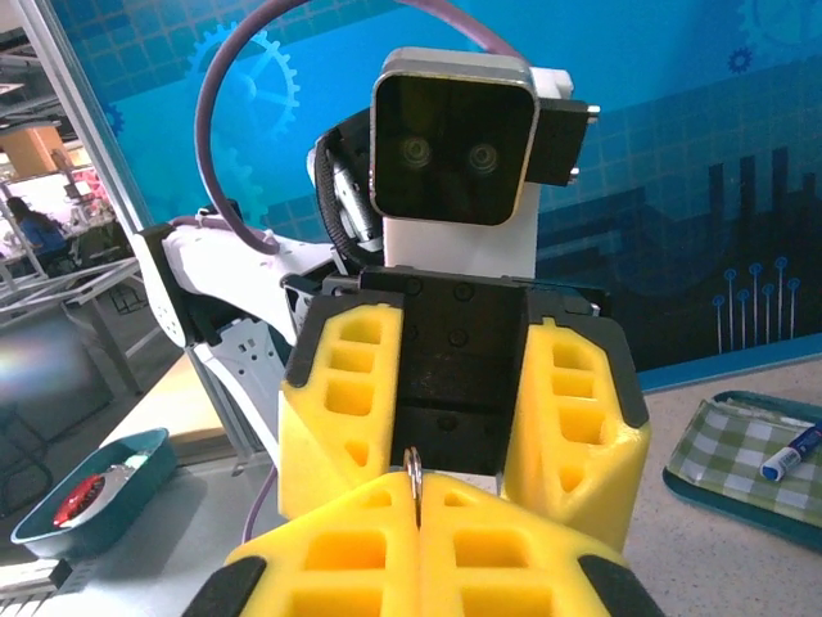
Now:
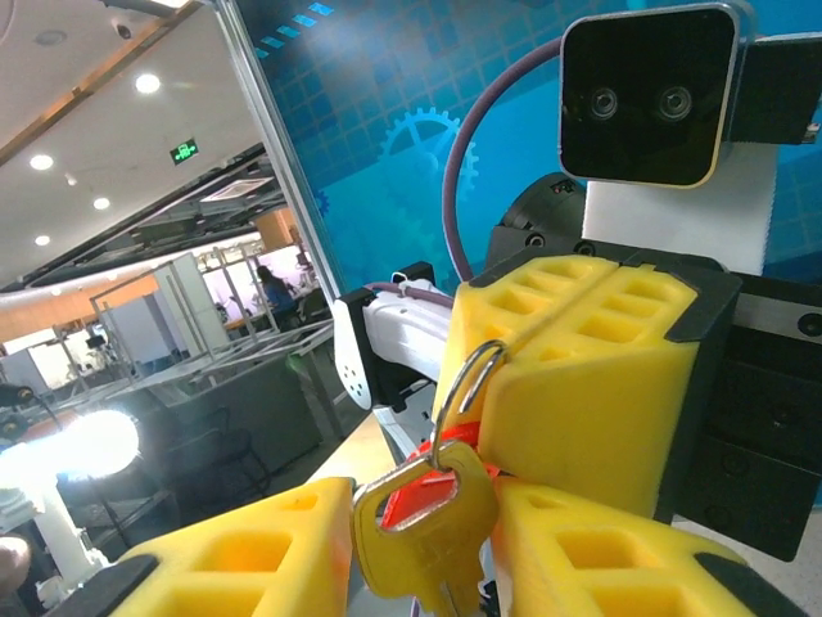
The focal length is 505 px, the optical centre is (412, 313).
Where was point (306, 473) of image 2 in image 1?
[98, 435]
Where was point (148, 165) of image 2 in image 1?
out of view
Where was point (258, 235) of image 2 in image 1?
[6, 158]
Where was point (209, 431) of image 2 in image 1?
out of view
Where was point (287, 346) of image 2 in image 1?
[59, 294]
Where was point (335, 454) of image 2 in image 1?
[139, 406]
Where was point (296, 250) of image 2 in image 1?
[63, 179]
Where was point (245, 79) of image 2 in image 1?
out of view
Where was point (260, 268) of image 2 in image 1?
[11, 199]
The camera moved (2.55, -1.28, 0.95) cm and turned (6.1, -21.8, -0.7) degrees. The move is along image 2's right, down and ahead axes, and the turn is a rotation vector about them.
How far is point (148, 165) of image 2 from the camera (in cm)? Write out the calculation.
Match in image 1: out of view, so can't triangulate
Estimated depth ≈ 410.9 cm
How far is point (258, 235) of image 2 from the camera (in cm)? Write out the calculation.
Match in image 1: (6, 158)
Lens distortion: small
With the camera's turn undone = (6, 158) rotated by (-6.1, 21.8, 0.7) degrees = (264, 235)
Shift in x = 264 - 258 = 6 px, too small to triangulate
Estimated depth ≈ 491.4 cm
